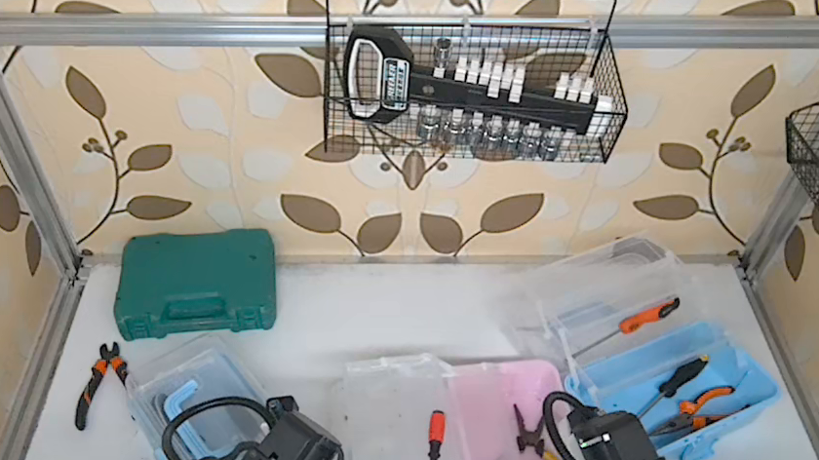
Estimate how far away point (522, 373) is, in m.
1.013
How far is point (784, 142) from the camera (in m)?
0.893
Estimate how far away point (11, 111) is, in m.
1.035
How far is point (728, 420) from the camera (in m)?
0.941
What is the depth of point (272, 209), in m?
1.186
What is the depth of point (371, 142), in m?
1.101
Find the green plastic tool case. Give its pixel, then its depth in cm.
(174, 283), 115.8 cm
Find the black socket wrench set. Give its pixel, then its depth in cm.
(469, 105), 86.7 cm
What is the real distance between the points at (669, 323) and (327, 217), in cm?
55.9
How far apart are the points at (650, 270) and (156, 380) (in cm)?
73.8
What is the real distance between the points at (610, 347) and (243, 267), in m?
0.586
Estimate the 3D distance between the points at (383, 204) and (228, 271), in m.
0.278
